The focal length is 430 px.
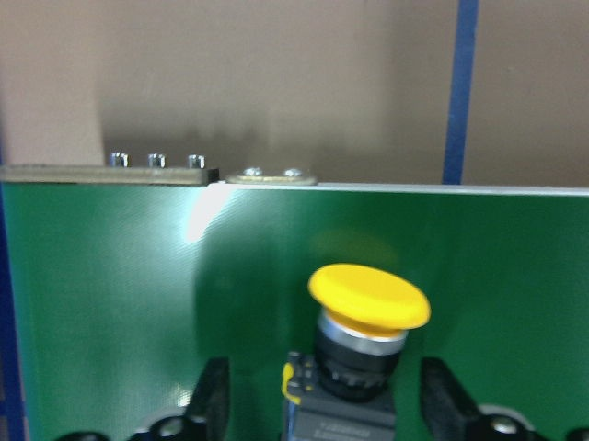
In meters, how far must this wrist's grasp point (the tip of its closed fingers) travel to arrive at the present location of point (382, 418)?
0.024

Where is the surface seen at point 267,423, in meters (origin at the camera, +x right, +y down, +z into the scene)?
(-0.013, 0.087, 0.182)

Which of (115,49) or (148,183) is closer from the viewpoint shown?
(148,183)

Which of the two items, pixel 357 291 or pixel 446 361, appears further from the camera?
pixel 446 361

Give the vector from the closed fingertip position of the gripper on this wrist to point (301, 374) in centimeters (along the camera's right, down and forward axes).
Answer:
(-1.1, 0.1, 0.3)

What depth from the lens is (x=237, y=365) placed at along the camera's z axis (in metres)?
0.178

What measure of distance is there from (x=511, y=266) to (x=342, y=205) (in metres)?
0.072

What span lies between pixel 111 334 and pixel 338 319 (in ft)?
0.308

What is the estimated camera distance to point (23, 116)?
0.758 ft

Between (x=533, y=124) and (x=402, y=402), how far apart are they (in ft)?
0.527

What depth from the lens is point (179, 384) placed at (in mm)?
179

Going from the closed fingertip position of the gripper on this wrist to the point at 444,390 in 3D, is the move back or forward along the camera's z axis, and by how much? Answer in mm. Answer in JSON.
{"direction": "back", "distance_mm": 33}

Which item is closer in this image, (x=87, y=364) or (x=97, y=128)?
(x=87, y=364)

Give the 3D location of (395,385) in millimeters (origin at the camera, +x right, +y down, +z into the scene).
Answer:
(41, 71, 181)

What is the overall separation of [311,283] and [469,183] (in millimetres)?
121

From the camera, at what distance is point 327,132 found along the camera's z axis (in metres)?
0.230

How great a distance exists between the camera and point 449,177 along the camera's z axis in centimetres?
23.3

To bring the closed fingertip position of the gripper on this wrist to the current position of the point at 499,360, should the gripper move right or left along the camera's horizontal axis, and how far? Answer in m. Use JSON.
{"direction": "right", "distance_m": 0.072}

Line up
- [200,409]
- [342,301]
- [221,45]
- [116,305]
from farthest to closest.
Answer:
[221,45]
[116,305]
[342,301]
[200,409]

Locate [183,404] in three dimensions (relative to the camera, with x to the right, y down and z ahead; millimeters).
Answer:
(-49, 78, 180)

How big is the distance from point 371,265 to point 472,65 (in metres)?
0.129

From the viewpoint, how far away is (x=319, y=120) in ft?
0.753

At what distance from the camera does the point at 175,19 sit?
0.223 meters

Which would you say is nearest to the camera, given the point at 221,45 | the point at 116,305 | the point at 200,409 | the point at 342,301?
the point at 200,409

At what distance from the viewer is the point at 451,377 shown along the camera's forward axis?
13.6 cm

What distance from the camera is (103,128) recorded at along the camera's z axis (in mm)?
231

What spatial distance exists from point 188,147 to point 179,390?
0.124m
